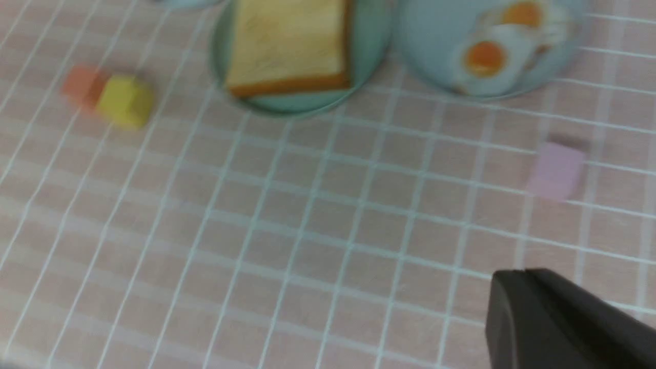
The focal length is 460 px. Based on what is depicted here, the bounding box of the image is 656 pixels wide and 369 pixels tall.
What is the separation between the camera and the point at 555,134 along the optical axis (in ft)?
1.406

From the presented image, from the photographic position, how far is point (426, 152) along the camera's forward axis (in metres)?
0.443

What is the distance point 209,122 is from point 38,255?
8.51 inches

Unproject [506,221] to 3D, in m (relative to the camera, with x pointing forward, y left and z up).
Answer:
(0.408, -0.147, -0.025)

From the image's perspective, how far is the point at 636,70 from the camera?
43.7 cm

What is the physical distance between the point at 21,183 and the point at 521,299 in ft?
1.840

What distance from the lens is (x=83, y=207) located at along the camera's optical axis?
0.480 metres

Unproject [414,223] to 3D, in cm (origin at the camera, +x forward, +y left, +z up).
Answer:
(42.0, -7.0, -2.8)

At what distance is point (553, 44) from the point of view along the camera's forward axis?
0.453 meters

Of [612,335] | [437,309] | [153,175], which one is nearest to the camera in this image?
[612,335]

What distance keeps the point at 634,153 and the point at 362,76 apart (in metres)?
0.258

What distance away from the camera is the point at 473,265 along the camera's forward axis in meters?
0.399

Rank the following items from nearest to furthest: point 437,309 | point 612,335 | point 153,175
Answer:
point 612,335 → point 437,309 → point 153,175

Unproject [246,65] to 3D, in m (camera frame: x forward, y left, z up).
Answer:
(0.454, 0.089, 0.124)

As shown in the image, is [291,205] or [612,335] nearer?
[612,335]

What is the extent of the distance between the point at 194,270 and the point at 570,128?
1.221 ft

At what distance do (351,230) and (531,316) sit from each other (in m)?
0.347

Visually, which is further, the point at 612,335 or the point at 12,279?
the point at 12,279

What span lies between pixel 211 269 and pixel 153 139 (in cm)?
16.2

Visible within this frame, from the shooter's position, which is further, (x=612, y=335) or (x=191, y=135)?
(x=191, y=135)

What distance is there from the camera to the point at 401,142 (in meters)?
0.450

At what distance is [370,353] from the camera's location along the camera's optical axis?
38.8cm

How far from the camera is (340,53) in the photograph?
1.447 ft
